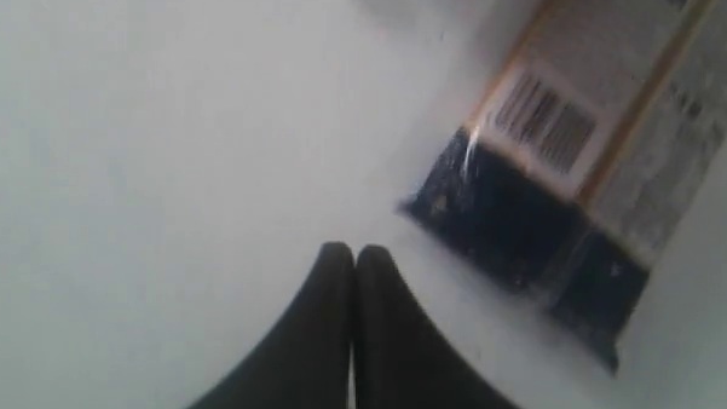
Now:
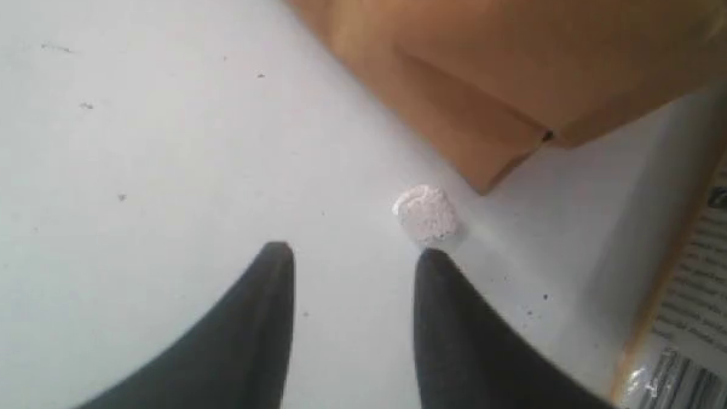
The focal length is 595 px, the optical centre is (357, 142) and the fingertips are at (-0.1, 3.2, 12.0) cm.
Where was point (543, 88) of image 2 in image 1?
out of view
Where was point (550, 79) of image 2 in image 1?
out of view
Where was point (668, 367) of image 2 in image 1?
[523, 86]
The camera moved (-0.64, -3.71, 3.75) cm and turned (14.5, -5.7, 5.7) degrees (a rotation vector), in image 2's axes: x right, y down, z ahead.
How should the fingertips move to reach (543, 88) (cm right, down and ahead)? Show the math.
Match in image 1: out of view, so can't triangulate
Depth ≈ 13.7 cm
Right of the camera = (x - centre x) * depth / focal length = (543 - 357) * 13.7 / 595 = 4.3 cm
Down from the camera = (y - centre y) * depth / focal length = (88 - 142) * 13.7 / 595 = -1.2 cm
Offset = (right, down, depth) - fingertips = (4.3, -1.2, 13.7) - (-0.1, 3.2, 12.0) = (4.4, -4.4, 1.7) cm
Would the fingertips close on that exact spot? no
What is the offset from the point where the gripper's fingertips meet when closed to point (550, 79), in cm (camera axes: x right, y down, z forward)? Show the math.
Match in image 1: out of view, so can't triangulate
Depth ≈ 13.4 cm
Right of the camera = (x - centre x) * depth / focal length = (550 - 357) * 13.4 / 595 = 4.3 cm
Down from the camera = (y - centre y) * depth / focal length = (79 - 142) * 13.4 / 595 = -1.4 cm
Offset = (right, down, depth) - fingertips = (4.3, -1.4, 13.4) - (-0.1, 3.2, 12.0) = (4.4, -4.6, 1.4) cm
Would the fingertips close on that exact spot? no
